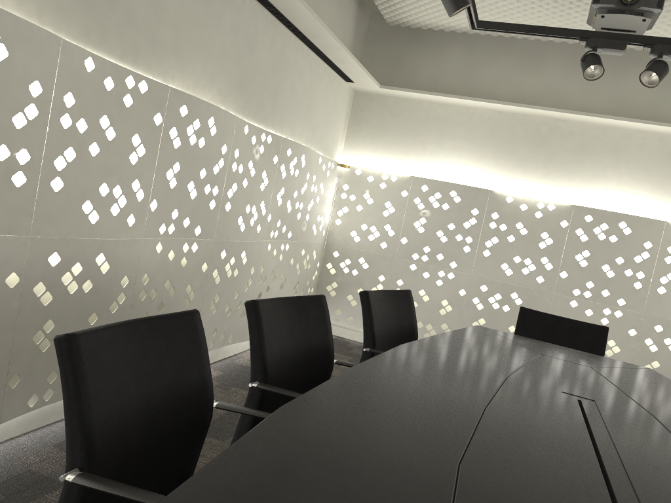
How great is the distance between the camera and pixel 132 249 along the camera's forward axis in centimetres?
242

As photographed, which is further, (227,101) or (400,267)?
(400,267)

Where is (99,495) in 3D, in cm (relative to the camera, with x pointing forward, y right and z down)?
(102, -41, 43)

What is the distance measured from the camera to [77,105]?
1992 millimetres

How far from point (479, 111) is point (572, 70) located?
0.71 metres

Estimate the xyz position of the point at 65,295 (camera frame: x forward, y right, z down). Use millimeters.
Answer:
(2116, -982, 161)

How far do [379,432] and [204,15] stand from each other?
222 centimetres

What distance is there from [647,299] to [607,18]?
79.2 inches

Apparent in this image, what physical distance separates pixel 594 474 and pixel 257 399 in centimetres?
86

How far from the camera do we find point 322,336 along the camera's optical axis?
6.24 ft

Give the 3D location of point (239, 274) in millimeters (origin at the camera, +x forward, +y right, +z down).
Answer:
(3390, -560, 132)

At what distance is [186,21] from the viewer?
2536mm

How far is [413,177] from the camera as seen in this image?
4517 millimetres

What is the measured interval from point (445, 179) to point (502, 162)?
0.45 metres

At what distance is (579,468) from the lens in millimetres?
1114

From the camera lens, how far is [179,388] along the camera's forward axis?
125 cm

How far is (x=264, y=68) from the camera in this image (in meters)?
3.28

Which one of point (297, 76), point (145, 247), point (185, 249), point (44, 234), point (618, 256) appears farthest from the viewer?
point (618, 256)

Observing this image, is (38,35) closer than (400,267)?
Yes

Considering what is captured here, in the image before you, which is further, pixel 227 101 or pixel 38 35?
pixel 227 101

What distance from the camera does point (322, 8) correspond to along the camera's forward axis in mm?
3852

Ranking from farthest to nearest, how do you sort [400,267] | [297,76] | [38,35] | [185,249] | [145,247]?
[400,267] > [297,76] > [185,249] > [145,247] > [38,35]

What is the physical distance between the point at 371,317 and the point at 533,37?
283 cm
